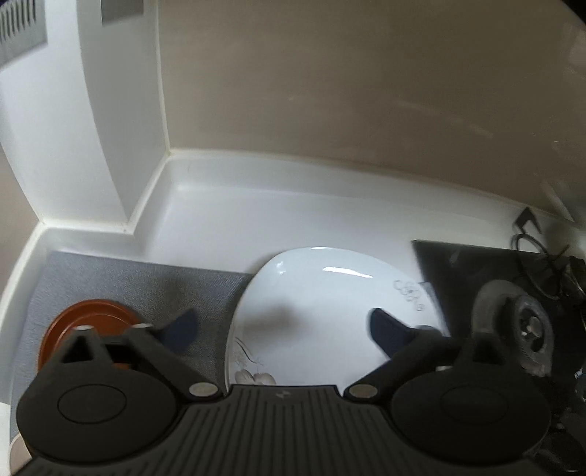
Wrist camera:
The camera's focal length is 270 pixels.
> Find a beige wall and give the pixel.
(366, 110)
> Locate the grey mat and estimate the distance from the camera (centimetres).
(147, 289), 25.3 centimetres
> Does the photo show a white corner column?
yes
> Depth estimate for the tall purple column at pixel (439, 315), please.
no tall purple column in view
